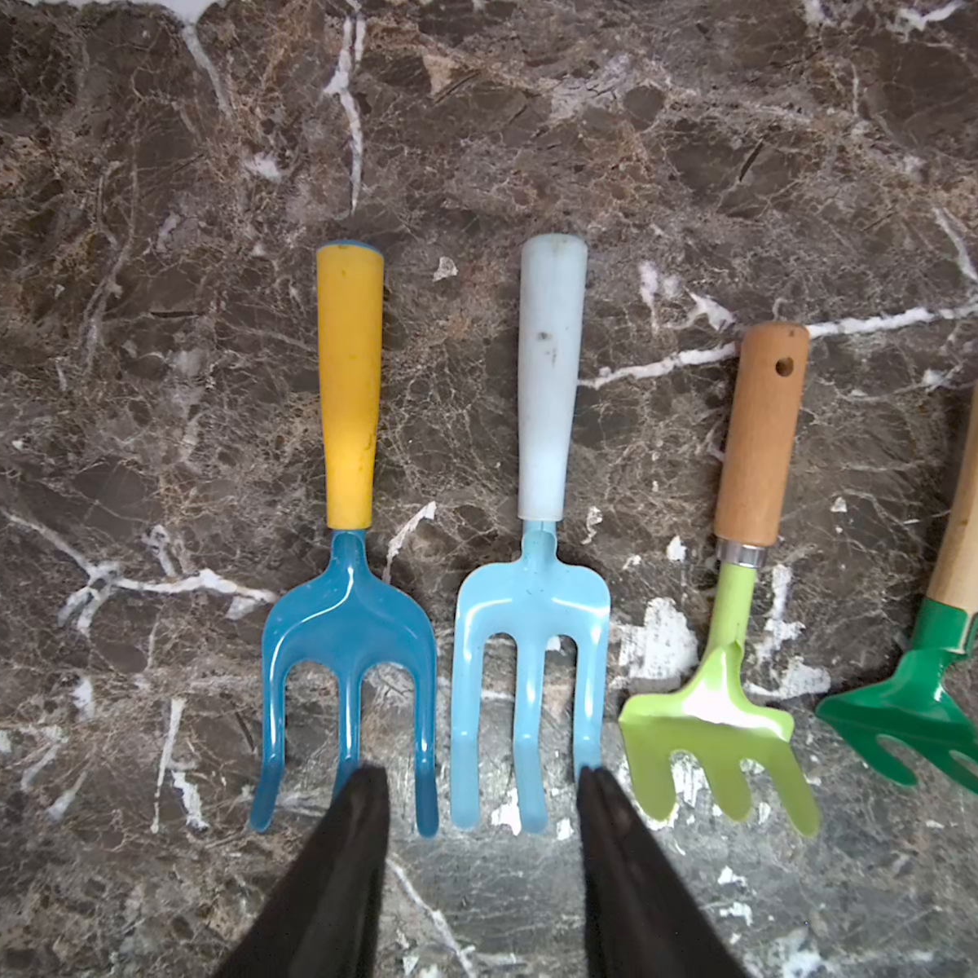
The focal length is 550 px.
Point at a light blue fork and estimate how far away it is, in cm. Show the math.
Location: (534, 599)
Edges: (520, 821), (555, 234)
Span in the image = √((555 − 520)² + (821 − 234)²) = 588 px
Actual span ≈ 21.4 cm
Depth = focal length × actual span ÷ span in the image = 550 × 21.4 ÷ 588 = 20.0 cm
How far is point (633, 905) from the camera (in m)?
0.07
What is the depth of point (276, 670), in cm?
22.3
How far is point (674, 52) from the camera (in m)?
0.22
